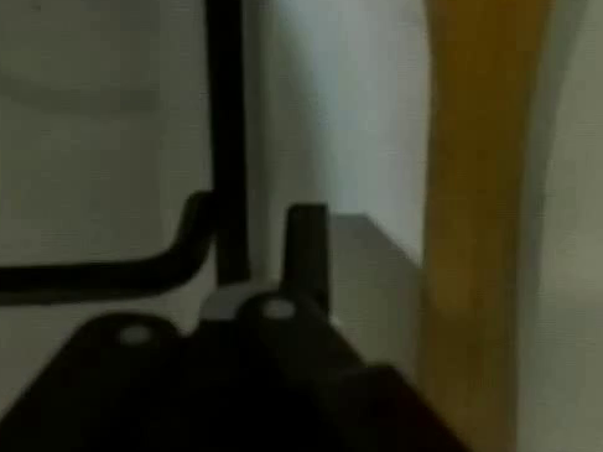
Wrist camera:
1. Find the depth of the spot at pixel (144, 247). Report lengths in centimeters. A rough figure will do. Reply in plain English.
Measured from the camera, the spot at pixel (144, 247) is 20 cm away.
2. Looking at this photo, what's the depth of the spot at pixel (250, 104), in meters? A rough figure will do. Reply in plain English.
The depth of the spot at pixel (250, 104) is 0.17 m.
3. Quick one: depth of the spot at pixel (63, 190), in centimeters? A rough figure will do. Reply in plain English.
The spot at pixel (63, 190) appears at a camera distance of 19 cm.
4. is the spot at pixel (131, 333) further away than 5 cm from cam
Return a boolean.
true
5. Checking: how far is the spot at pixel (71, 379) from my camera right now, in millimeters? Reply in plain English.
The spot at pixel (71, 379) sits 108 mm from the camera.
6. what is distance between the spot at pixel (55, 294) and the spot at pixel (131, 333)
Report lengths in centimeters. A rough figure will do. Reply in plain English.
Straight-line distance, the spot at pixel (55, 294) to the spot at pixel (131, 333): 4 cm.
